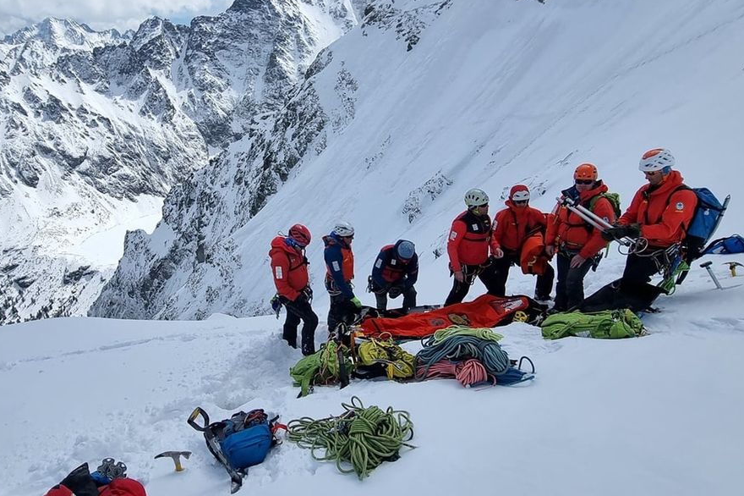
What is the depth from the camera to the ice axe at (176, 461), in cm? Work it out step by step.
Edge pixels: (154, 456), (190, 455)
True size across the view ≈ 32.4 cm
Apparent size = √((190 − 154)² + (456 − 455)²) = 36 px
Focal length ≈ 520 px
Depth = focal length × true size ÷ apparent size = 520 × 32.4 ÷ 36 = 468.0 cm
